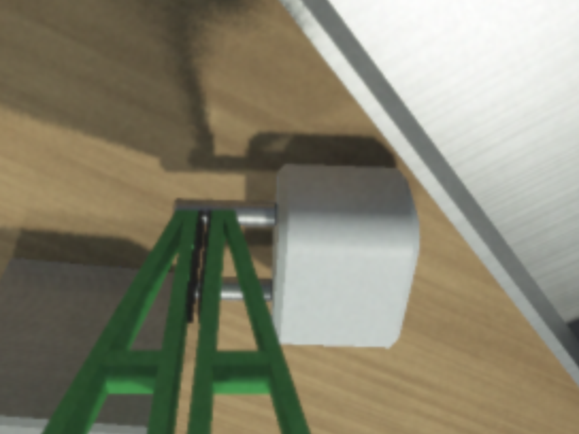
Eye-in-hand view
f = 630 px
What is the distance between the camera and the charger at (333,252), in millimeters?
103 mm.
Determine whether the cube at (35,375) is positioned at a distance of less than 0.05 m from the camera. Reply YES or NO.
NO.
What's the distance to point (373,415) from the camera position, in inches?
It's about 6.7 in away.
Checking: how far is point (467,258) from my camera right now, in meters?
0.134 m, roughly.
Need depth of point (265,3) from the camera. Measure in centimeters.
It's about 9.6 cm away.
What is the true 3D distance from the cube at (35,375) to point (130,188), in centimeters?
It's about 3.6 cm.
